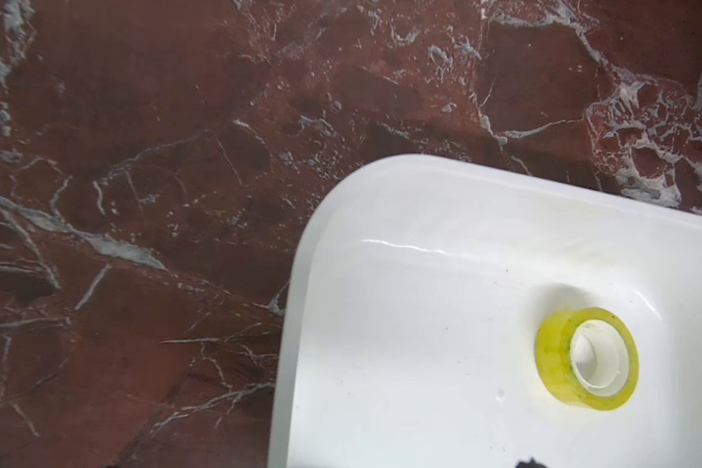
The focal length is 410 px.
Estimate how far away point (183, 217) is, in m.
0.192
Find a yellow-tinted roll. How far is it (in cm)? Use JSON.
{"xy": [584, 347], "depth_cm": 22.6}
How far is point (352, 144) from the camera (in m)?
0.219
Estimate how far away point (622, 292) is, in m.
0.235
